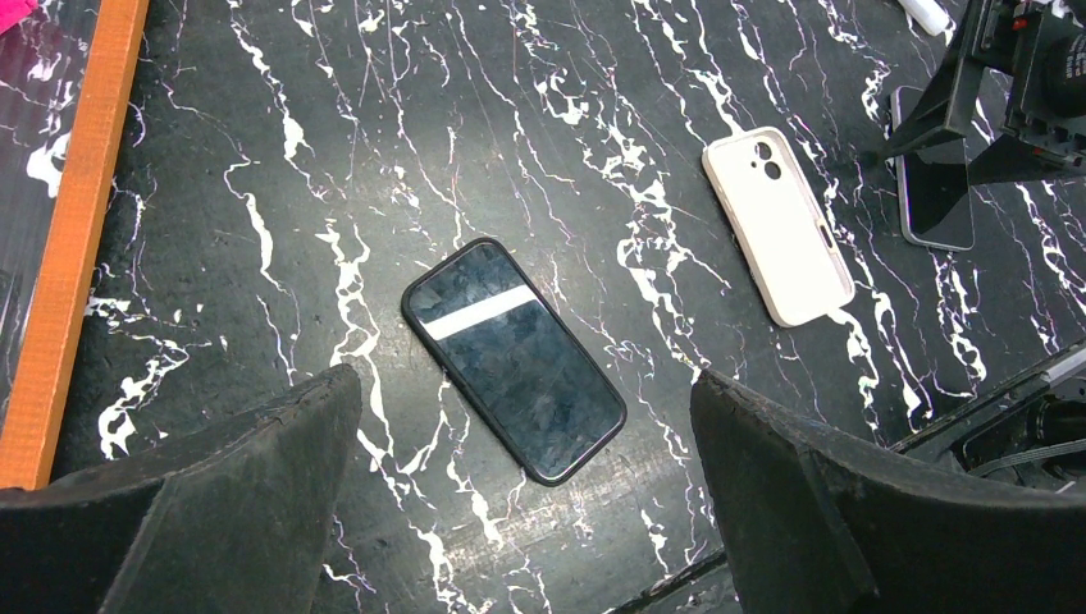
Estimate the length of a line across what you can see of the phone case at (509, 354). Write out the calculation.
True size ≈ 15.2 cm
Endpoints: (438, 263), (591, 457)
Apparent size = sqrt((591 - 438)^2 + (457 - 263)^2) = 247 px
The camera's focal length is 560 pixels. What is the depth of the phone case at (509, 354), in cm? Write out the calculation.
Depth = focal length * true size / apparent size = 560 * 15.2 / 247 = 34.5 cm
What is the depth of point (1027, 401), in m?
0.456
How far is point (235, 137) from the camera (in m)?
0.335
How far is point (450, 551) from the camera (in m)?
0.318
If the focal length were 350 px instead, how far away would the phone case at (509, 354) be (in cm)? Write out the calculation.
Depth = focal length * true size / apparent size = 350 * 15.2 / 247 = 21.5 cm
